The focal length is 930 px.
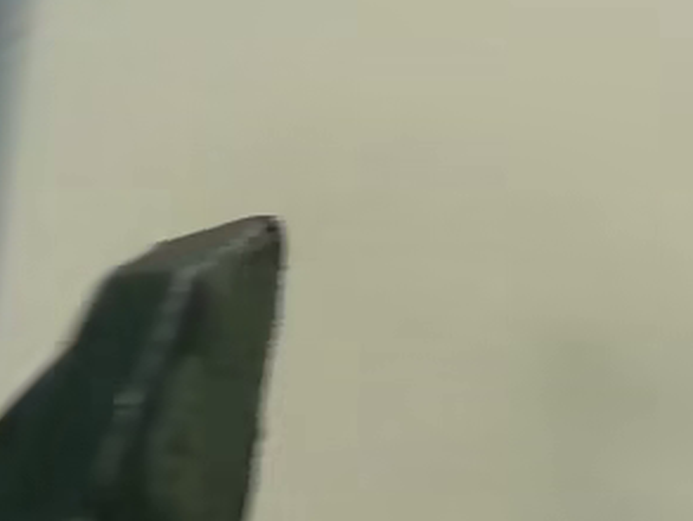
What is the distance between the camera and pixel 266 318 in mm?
94

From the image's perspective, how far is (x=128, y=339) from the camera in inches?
2.71

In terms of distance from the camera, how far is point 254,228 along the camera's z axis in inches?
3.87

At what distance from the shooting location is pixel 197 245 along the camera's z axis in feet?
0.30

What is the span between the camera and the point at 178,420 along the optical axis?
68 millimetres

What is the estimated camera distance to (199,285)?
74 millimetres

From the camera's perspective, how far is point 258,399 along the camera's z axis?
0.09 metres
